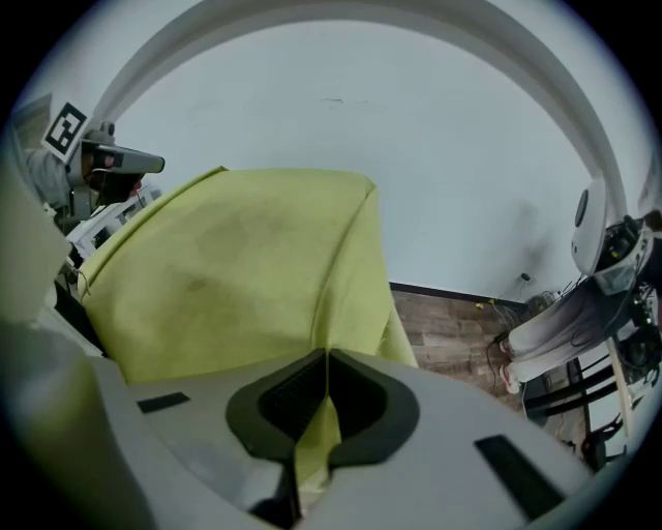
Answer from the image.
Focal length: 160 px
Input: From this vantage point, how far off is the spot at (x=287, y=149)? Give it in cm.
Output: 54.0
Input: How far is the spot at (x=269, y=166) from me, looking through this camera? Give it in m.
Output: 0.593
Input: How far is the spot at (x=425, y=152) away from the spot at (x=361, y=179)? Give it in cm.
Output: 36.2
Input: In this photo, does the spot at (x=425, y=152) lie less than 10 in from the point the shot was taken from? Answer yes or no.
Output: no
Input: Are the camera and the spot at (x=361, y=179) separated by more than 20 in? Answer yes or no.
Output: no
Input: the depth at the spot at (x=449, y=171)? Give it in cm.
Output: 49.5
